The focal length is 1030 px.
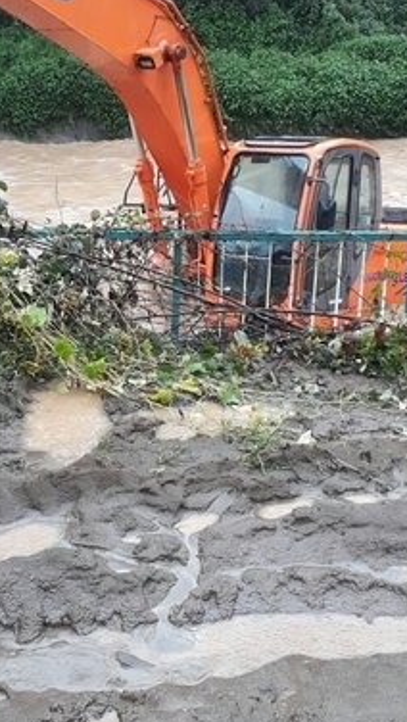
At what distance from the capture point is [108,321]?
6.23m

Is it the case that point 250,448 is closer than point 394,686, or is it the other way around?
point 394,686

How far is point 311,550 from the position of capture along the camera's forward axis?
4347 millimetres

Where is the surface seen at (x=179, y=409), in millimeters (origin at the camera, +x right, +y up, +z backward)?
(-129, -259, -5574)

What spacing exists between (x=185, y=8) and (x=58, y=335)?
20.8 m

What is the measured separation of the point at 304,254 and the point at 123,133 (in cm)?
1626

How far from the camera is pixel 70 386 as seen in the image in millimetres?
5702

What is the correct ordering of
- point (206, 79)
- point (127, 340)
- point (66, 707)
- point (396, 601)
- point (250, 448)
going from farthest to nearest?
point (206, 79) > point (127, 340) > point (250, 448) > point (396, 601) > point (66, 707)

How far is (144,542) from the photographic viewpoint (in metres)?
4.36

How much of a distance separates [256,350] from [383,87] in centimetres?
1710

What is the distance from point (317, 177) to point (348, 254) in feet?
2.35

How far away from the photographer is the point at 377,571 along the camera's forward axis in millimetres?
4259

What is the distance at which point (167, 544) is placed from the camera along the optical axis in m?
4.35

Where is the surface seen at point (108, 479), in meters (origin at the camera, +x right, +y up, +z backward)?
(-0.44, -0.54, -4.79)

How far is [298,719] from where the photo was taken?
3386 millimetres

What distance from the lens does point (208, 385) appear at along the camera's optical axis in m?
5.86

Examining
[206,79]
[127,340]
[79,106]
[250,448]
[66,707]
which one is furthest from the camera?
[79,106]

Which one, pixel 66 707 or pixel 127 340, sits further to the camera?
pixel 127 340

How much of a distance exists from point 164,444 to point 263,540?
0.94 meters

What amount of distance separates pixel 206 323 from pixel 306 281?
2.58 feet

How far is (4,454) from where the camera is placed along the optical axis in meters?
5.03

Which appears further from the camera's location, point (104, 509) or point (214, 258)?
point (214, 258)

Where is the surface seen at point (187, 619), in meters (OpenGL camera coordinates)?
(-0.06, -0.96, -3.94)
